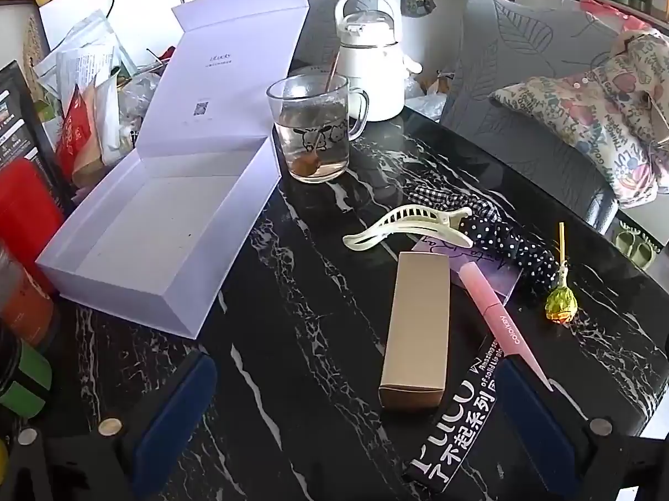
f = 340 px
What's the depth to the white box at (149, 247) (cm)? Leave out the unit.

32.4

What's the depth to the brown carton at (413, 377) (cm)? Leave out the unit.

17.5

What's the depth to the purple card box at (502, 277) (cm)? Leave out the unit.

25.0

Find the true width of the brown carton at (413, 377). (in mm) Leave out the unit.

35

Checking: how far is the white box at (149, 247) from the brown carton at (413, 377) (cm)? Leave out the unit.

30.5

